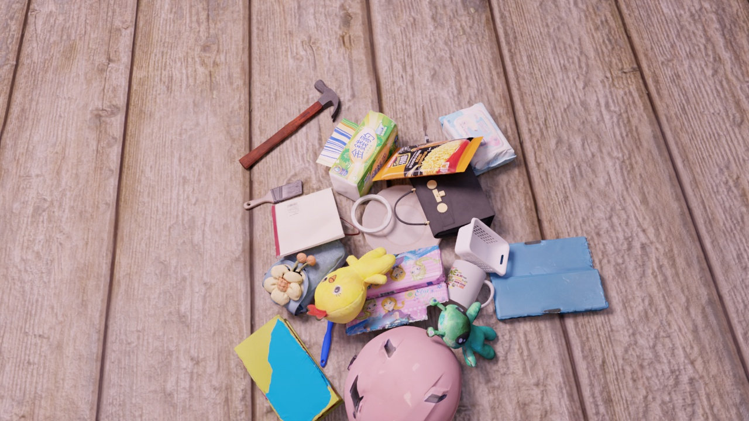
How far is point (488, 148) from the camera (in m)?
1.243
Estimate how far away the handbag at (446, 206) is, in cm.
120.2
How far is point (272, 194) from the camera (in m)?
1.286
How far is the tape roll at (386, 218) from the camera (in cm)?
122.3
